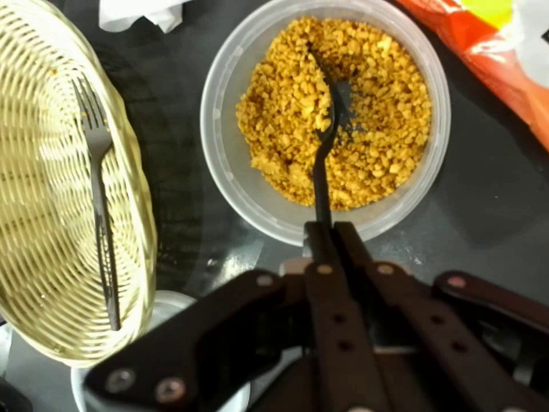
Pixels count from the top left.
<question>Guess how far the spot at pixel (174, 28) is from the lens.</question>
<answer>0.257 meters</answer>
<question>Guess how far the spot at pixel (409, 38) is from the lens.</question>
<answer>0.193 meters</answer>
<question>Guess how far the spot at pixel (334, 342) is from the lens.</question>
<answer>0.089 meters</answer>
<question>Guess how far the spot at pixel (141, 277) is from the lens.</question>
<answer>0.238 meters</answer>
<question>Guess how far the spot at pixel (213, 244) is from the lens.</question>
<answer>0.284 meters</answer>
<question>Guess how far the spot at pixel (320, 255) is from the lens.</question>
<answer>0.140 meters</answer>
